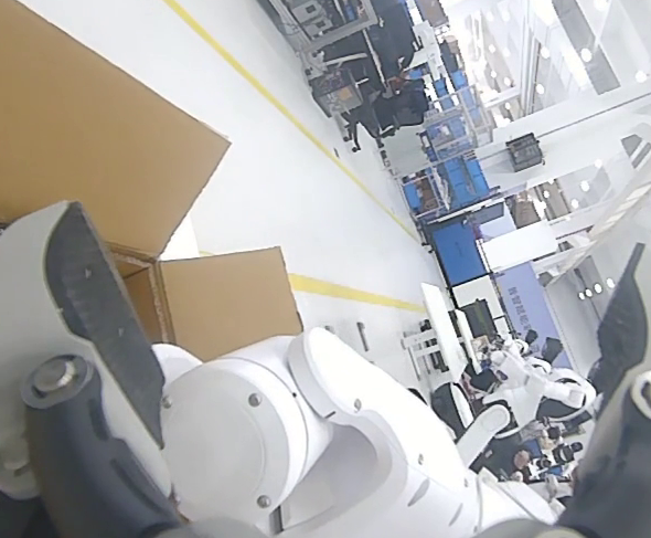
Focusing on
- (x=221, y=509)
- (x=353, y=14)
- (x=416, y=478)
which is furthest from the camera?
(x=353, y=14)

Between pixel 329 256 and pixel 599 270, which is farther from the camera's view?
pixel 599 270

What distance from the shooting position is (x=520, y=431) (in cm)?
325.5

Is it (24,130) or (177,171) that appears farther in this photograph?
(177,171)

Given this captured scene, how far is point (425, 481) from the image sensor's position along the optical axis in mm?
304

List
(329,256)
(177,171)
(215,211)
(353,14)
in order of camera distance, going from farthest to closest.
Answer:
(353,14), (329,256), (215,211), (177,171)

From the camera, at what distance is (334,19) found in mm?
4765

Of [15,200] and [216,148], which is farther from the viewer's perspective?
[216,148]

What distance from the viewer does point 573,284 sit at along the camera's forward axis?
27.599 ft

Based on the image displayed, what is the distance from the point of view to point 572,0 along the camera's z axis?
7.28 meters

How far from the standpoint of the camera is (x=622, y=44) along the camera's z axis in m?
7.07

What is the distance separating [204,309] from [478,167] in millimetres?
7305

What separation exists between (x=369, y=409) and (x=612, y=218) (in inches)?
364.57

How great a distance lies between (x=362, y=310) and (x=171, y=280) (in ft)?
11.65

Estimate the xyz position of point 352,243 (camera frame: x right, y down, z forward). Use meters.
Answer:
(0.227, -0.217, 4.443)

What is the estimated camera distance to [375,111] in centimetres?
600.5

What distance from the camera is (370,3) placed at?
178.22 inches

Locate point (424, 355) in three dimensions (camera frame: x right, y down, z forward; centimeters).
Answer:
(96.8, 84.0, 520.7)

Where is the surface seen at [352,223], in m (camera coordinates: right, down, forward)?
(0.239, -0.404, 4.684)

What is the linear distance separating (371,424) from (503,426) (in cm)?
311.0

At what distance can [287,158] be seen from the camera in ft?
11.81

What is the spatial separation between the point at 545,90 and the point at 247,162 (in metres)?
6.58

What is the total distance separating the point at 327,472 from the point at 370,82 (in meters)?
5.68
